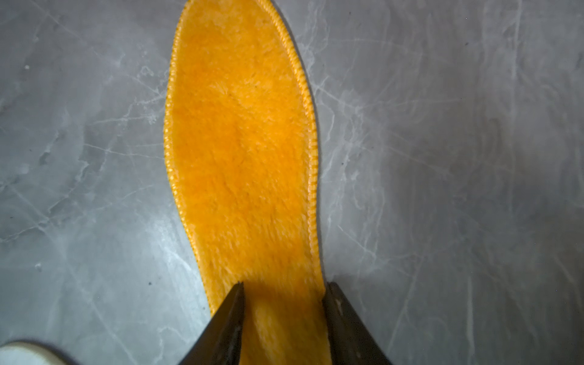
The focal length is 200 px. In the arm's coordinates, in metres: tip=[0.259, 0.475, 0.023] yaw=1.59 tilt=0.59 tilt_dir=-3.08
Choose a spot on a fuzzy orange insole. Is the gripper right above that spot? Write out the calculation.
Fuzzy orange insole: pixel (242, 151)
Where the gripper would land: (287, 293)
Offset right in the image ≈ -0.024 m
Offset up in the image ≈ 0.064 m
Image right, in the arm's axes = (cos(yaw), sin(yaw)) = (cos(1.59), sin(1.59)) = (-0.019, 1.000)
Image up, in the arm's axes = (-sin(yaw), cos(yaw)) = (-1.000, -0.019)
Move = offset right × image right + offset up × image up = -0.024 × (-0.019, 1.000) + 0.064 × (-1.000, -0.019) = (-0.064, -0.025) m
Goal = tip + move = (0.259, 0.475) + (-0.064, -0.025) = (0.195, 0.450) m
Distance to move = √((-0.064)² + (-0.025)²) = 0.069 m
Lined up (within 0.02 m)? 0.069 ≥ 0.02, so no
